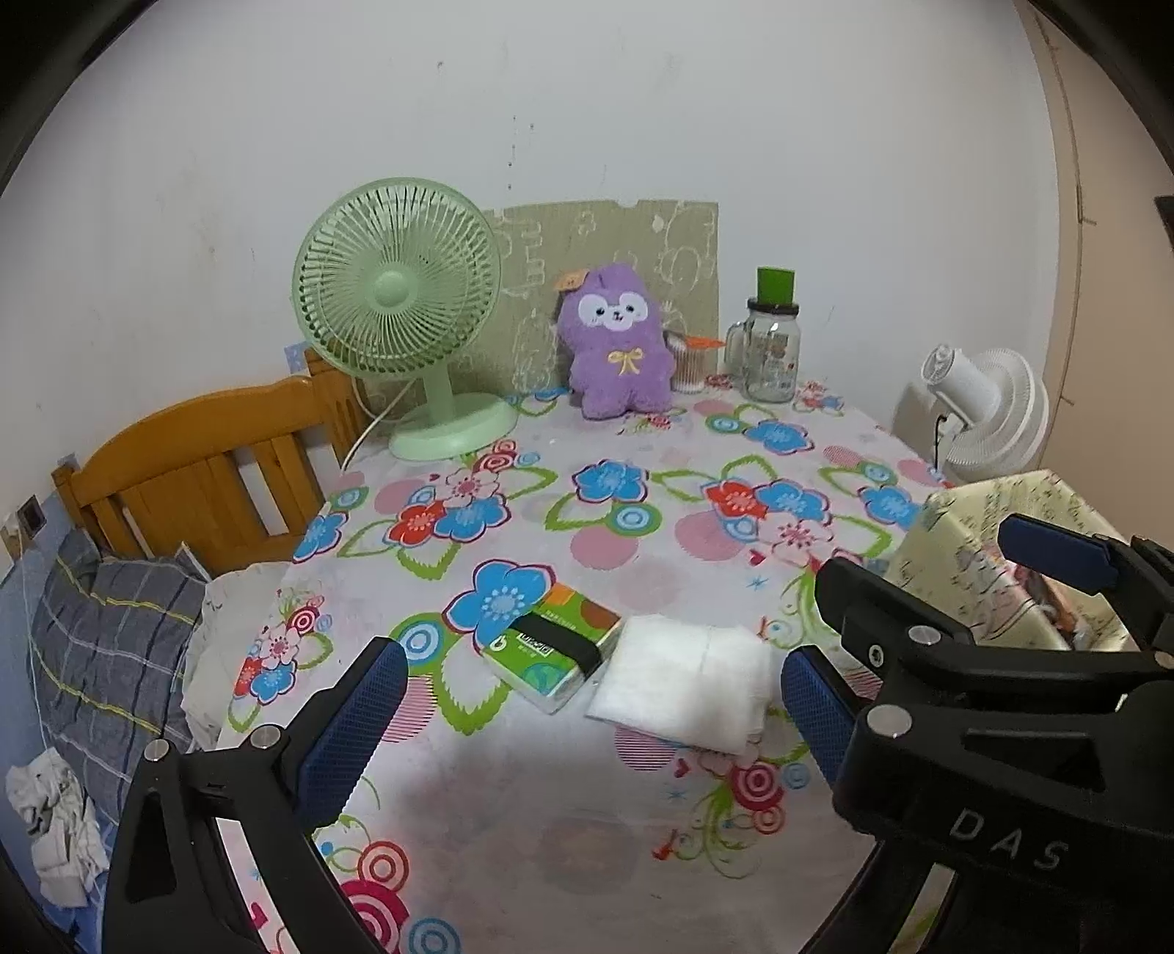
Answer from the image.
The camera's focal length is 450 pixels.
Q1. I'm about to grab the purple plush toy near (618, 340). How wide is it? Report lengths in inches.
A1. ~4.9 in

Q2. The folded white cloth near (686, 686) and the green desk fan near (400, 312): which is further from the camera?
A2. The green desk fan

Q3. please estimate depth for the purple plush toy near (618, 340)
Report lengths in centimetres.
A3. ~53.2 cm

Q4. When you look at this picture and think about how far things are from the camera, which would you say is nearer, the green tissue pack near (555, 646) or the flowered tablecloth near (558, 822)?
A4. The flowered tablecloth

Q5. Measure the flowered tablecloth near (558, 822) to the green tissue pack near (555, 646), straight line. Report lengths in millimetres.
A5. ~101 mm

